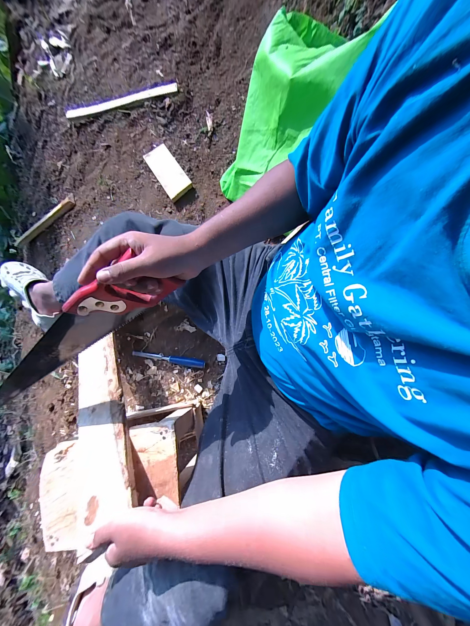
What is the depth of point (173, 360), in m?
0.612
